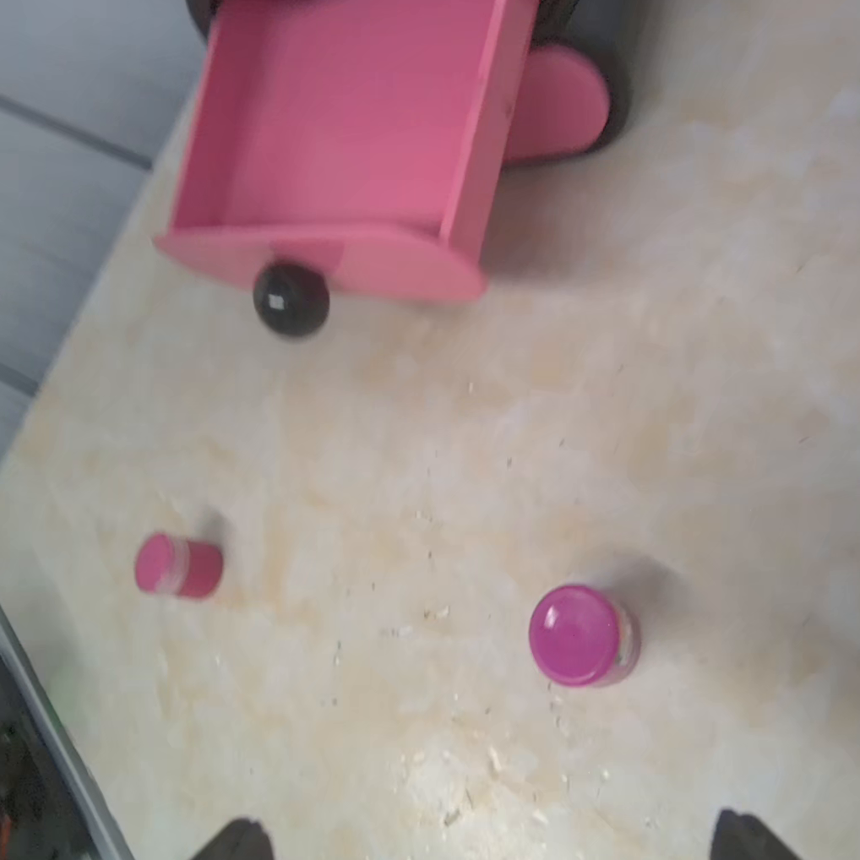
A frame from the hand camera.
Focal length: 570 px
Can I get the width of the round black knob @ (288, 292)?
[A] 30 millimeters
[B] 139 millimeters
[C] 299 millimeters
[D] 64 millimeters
A

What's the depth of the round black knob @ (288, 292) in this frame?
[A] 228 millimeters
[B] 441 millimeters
A

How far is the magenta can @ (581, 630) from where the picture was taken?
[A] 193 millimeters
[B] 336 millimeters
A

